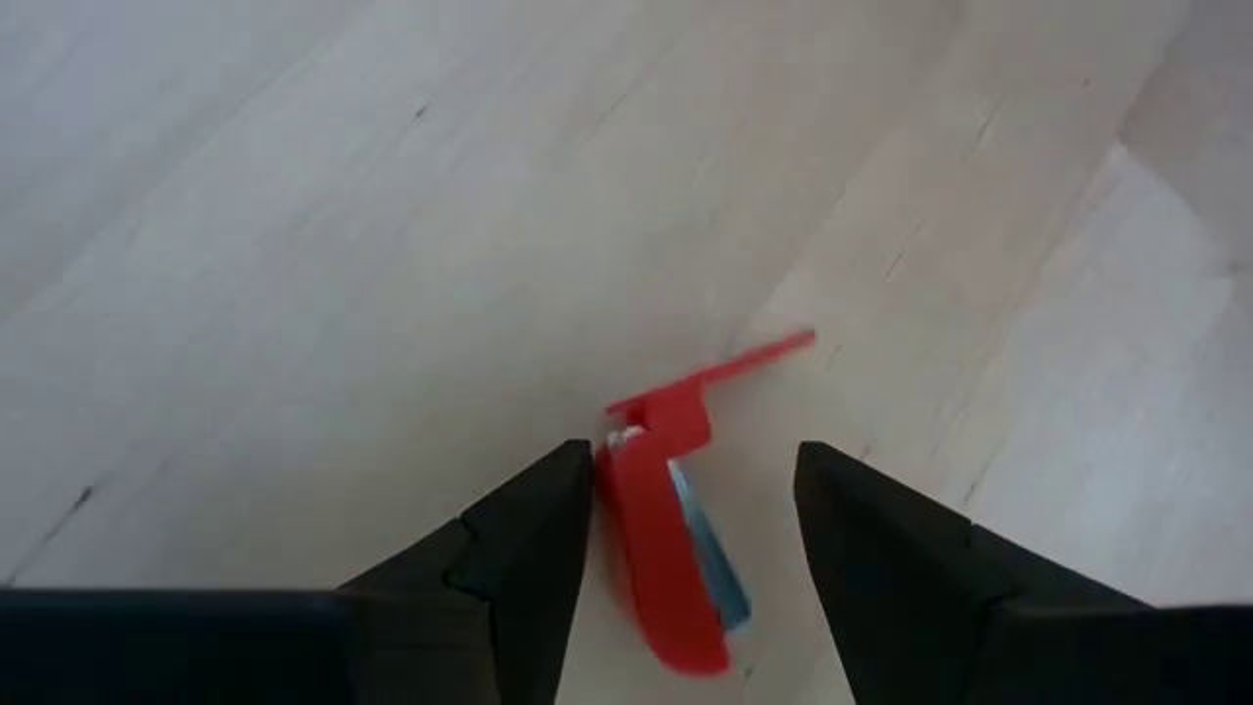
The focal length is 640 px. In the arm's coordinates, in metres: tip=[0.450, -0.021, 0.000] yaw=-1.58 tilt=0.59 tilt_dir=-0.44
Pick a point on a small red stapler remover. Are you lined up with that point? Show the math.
Small red stapler remover: at (662, 525)
Where the gripper would land: (690, 469)
Error right in the picture: about -0.007 m
Error up in the picture: about -0.009 m
Picture right, in the arm's axes = (cos(yaw), sin(yaw)) = (cos(-1.58), sin(-1.58)) = (-0.009, -1.000)
Picture up, in the arm's axes = (-sin(yaw), cos(yaw)) = (1.000, -0.009)
Move = error right * picture right + error up * picture up = -0.007 * (-0.009, -1.000) + (-0.009) * (1.000, -0.009) = (-0.009, 0.007) m
Target = tip + move = (0.450, -0.021) + (-0.009, 0.007) = (0.441, -0.014) m
Distance to move = sqrt((-0.009)^2 + 0.007^2) = 0.011 m
Lined up (within 0.02 m)? 0.011 < 0.02, so yes
